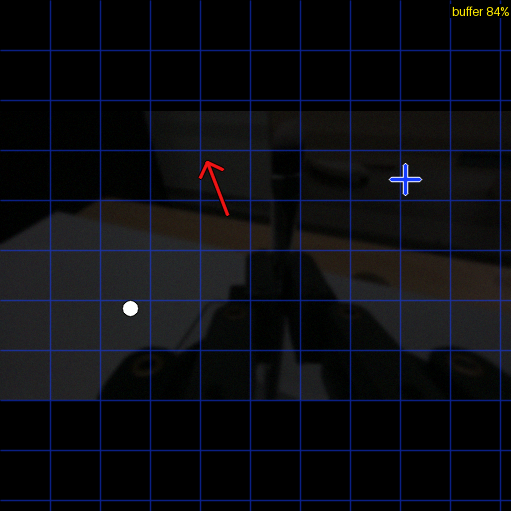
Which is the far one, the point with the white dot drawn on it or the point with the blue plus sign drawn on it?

The point with the blue plus sign drawn on it

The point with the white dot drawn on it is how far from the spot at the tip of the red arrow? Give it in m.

About 1.360 meters

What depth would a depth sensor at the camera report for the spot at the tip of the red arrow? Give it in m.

About 1.513 meters

